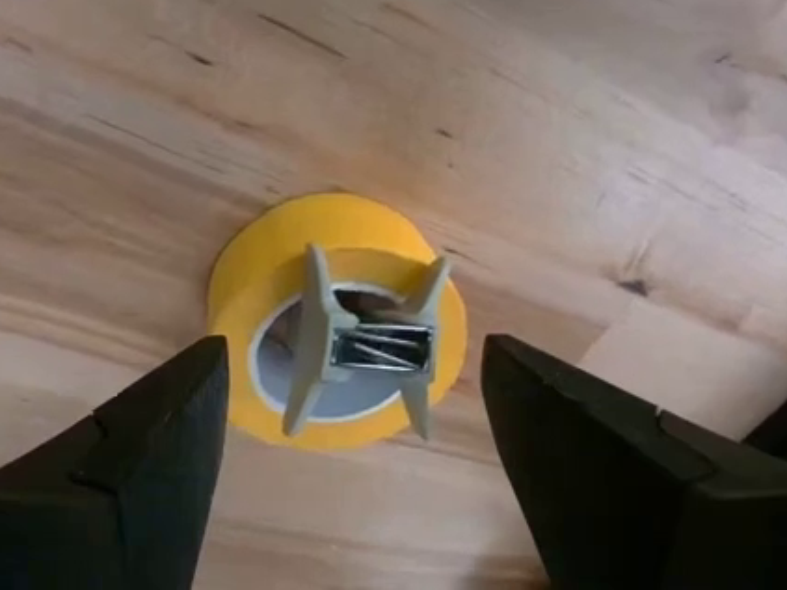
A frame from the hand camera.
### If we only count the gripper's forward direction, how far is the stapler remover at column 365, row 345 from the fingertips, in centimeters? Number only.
1.0

